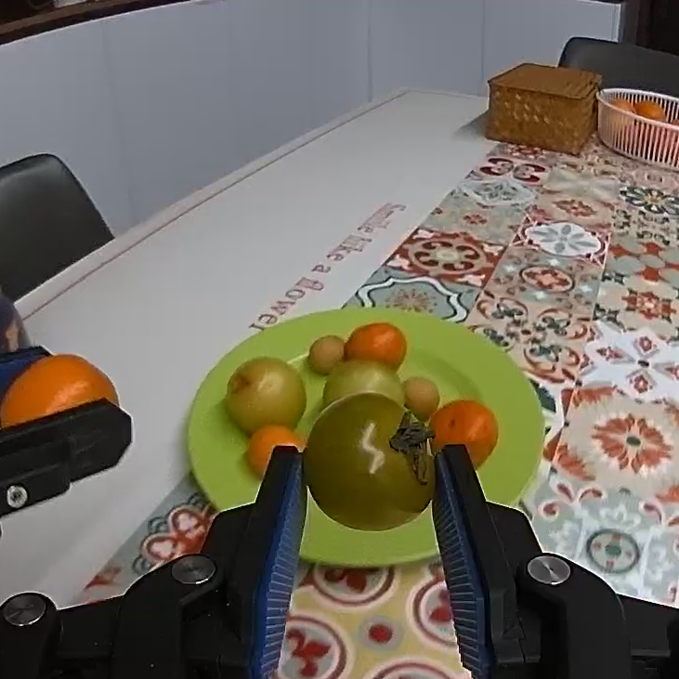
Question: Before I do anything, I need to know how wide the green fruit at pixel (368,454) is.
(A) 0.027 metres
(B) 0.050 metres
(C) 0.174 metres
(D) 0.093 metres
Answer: (A)

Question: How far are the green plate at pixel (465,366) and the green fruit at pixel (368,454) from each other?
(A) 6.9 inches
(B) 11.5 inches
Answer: (B)

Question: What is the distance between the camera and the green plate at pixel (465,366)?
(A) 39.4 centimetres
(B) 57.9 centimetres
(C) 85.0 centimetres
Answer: (A)

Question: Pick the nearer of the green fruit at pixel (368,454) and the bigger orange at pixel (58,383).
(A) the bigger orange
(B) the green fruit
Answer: (B)

